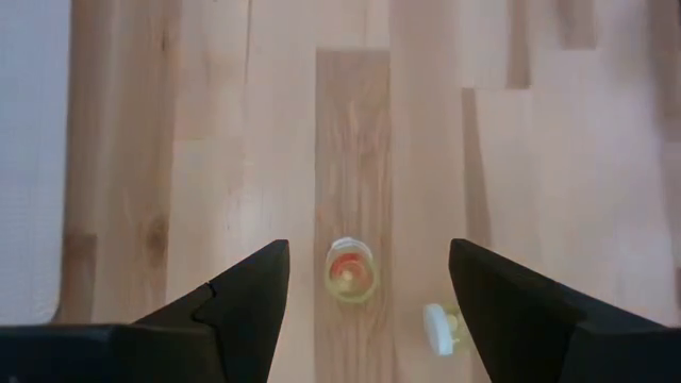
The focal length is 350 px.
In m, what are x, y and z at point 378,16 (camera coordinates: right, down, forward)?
(0.023, -0.117, 0.225)

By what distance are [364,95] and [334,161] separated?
1.84 inches

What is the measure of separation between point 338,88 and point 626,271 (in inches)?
8.12

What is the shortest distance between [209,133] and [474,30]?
18.3 cm

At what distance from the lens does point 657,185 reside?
8.22 inches

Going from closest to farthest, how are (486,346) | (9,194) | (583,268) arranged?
(486,346), (9,194), (583,268)

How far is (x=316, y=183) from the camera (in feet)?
0.70

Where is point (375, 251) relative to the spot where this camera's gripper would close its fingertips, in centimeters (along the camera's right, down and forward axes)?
(0.9, 1.5, 9.7)

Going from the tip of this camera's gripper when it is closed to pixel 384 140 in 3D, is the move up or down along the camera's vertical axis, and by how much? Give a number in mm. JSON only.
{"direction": "up", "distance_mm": 53}

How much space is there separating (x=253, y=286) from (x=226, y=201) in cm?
14.8

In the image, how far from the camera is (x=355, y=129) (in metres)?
0.22

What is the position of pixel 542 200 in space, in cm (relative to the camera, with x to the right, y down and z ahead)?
(12.2, 0.4, 20.9)

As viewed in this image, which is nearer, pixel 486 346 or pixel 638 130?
pixel 486 346

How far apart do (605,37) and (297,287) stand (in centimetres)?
25.3

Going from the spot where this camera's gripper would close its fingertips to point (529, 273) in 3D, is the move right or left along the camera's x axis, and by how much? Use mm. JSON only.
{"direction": "right", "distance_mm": 34}

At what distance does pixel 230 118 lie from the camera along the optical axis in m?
0.22

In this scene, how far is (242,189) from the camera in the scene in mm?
212

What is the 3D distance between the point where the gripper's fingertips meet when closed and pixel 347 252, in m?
0.10

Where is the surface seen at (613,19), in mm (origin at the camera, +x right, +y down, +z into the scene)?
(177, -114, 222)

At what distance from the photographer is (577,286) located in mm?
202

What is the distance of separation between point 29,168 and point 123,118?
0.06 m

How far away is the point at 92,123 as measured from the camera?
218mm

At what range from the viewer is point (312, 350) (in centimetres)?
20.0

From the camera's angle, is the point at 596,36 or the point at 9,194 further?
the point at 596,36

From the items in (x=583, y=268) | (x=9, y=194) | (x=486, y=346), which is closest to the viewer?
(x=486, y=346)

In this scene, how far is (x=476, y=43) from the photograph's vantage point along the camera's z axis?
0.728 ft
